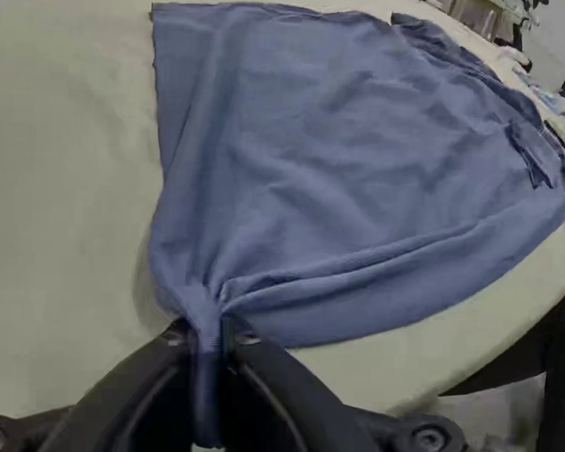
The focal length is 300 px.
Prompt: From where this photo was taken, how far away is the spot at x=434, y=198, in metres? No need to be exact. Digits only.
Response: 0.23

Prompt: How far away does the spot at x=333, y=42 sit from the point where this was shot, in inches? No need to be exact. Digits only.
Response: 13

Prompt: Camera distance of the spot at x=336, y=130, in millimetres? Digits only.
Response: 238

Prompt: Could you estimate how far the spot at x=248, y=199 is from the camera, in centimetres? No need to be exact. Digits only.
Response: 18

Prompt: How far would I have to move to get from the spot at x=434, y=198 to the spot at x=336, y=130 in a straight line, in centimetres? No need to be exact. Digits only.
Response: 10

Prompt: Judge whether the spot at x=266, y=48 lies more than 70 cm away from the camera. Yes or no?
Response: no

